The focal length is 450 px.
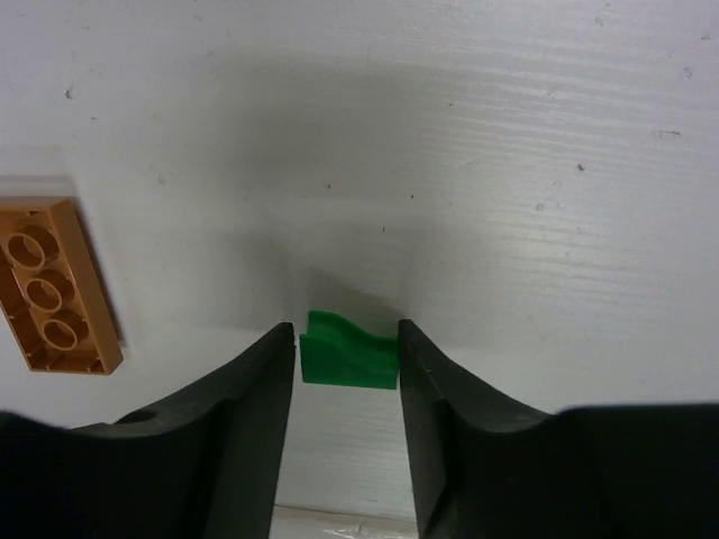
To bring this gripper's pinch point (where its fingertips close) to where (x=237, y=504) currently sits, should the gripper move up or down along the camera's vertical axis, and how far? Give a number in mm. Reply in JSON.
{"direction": "down", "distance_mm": 22}

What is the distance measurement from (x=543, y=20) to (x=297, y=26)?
0.061 metres

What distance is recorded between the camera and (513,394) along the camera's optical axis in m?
0.161

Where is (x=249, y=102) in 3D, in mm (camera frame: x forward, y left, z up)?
(123, 31, 47)

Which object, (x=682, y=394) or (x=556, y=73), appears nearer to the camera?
(x=556, y=73)

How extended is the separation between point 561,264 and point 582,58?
2.27 inches

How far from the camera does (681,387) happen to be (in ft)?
0.502

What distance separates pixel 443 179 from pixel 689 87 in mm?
65

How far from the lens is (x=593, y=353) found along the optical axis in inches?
5.90

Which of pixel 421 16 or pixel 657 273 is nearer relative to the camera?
pixel 421 16

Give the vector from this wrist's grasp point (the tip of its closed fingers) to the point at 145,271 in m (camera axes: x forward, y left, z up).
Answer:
(0.002, 0.069, 0.020)

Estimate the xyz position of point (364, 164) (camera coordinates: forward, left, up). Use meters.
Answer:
(0.128, -0.001, 0.031)

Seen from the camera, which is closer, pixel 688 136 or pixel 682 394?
pixel 688 136

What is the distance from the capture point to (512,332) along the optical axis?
149 millimetres

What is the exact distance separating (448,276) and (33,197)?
0.446ft

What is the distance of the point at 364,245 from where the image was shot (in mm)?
139

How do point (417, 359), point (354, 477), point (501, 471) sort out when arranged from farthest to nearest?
point (354, 477) > point (417, 359) > point (501, 471)

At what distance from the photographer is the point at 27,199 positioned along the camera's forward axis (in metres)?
0.138

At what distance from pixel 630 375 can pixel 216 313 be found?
0.481 feet

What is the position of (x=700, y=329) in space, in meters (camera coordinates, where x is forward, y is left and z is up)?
(0.142, -0.110, -0.018)

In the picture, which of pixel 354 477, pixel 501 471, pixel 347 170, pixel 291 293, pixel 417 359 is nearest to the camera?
pixel 501 471

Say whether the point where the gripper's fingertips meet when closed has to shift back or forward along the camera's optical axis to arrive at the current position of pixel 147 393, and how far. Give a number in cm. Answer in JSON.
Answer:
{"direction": "forward", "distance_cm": 3.0}

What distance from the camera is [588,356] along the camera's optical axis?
0.151 meters

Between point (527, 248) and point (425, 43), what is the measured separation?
66mm

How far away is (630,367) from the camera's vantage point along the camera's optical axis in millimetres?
151

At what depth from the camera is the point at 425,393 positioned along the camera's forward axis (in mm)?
86

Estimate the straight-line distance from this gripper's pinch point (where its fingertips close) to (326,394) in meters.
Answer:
0.035
